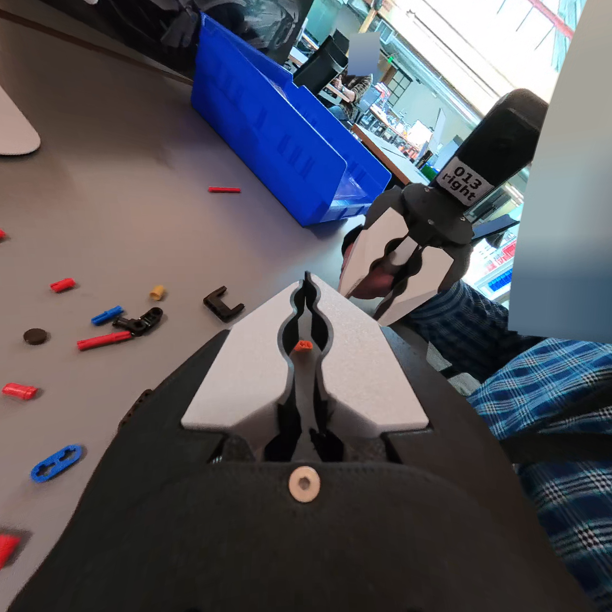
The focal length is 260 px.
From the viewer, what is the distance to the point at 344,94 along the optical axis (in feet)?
10.662

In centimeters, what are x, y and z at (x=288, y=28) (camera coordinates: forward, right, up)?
(46.6, -3.2, 50.1)

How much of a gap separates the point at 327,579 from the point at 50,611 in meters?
0.039

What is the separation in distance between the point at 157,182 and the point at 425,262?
253mm

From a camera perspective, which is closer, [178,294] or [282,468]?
[282,468]

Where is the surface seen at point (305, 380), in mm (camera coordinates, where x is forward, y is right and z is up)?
(211, -1, -62)

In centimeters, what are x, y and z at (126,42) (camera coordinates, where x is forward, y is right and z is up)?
(38.2, -26.7, 39.0)

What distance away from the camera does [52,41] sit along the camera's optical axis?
0.283 metres

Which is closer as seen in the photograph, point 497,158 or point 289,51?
point 497,158

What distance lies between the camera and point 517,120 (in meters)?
0.162

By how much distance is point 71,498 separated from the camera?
105 mm

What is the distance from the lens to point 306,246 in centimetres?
34.4

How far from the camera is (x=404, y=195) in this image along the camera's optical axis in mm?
216

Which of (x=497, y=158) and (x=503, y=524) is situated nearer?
(x=503, y=524)

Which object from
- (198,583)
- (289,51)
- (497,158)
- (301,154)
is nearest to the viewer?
(198,583)

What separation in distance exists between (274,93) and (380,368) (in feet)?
1.204

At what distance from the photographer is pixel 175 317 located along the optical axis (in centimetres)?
17.8

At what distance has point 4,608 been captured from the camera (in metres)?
0.084

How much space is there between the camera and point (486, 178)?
200 mm

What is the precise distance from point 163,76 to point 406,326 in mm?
528

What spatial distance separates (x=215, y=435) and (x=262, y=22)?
2.102 feet

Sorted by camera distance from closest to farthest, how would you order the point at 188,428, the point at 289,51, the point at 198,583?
the point at 198,583 < the point at 188,428 < the point at 289,51

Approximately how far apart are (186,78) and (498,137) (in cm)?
52.0
